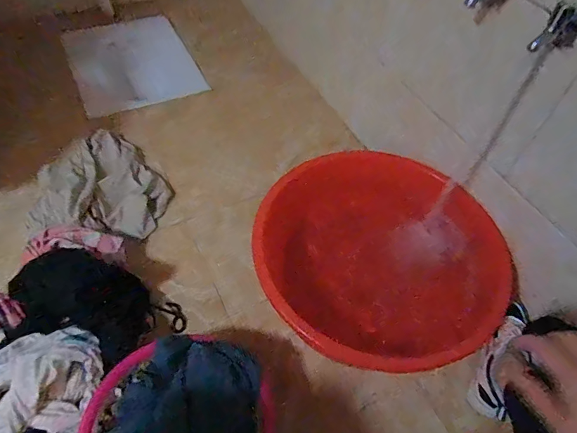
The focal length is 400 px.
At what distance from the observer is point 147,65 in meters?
1.610

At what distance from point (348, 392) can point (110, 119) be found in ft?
3.290

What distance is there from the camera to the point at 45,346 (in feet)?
2.215

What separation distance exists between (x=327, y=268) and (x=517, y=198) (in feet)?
1.399

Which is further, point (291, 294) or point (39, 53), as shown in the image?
point (39, 53)

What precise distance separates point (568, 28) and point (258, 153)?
847 millimetres

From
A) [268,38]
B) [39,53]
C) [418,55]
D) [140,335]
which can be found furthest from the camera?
[268,38]

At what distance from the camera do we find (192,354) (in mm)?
717

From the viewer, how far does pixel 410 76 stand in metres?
1.016

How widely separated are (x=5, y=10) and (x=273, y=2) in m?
0.851

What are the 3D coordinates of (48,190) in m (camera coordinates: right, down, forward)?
(-0.607, -0.065, 1.005)

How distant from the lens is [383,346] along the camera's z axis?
833 mm

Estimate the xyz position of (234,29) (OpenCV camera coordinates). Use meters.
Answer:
(-0.209, -0.723, 1.534)

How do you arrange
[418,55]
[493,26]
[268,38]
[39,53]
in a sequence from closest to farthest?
[493,26]
[418,55]
[39,53]
[268,38]

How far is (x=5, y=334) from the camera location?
749 mm

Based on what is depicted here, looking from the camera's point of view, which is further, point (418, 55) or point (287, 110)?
point (287, 110)

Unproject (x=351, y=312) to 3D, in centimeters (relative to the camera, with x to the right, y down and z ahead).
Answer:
(13.4, 20.5, 84.9)

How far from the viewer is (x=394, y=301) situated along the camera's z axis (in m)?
0.869

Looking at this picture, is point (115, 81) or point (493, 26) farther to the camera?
point (115, 81)

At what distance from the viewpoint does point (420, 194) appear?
0.952m

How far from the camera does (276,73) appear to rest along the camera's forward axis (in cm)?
138.6

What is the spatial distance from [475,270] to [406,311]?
0.178 meters

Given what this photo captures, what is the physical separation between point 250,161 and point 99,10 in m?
0.964
